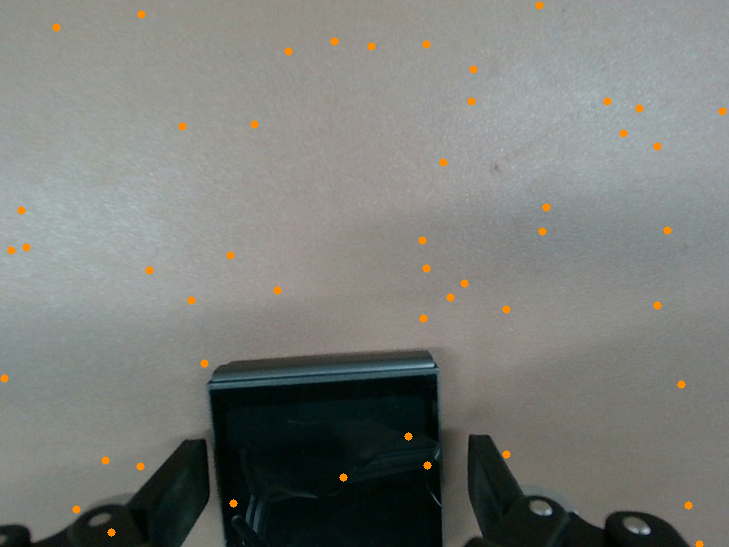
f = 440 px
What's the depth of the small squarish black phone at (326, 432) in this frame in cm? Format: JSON {"result_cm": 13.8}
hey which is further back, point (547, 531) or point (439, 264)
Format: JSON {"result": "point (439, 264)"}
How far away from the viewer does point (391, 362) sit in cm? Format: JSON {"result_cm": 14.2}
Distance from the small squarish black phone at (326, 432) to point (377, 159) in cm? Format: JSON {"result_cm": 8.9}
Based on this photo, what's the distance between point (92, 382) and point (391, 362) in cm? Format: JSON {"result_cm": 10.0}
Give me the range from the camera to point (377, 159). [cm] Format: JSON {"result_cm": 14.5}
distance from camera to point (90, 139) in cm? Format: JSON {"result_cm": 13.9}
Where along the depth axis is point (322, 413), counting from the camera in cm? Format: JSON {"result_cm": 13.7}
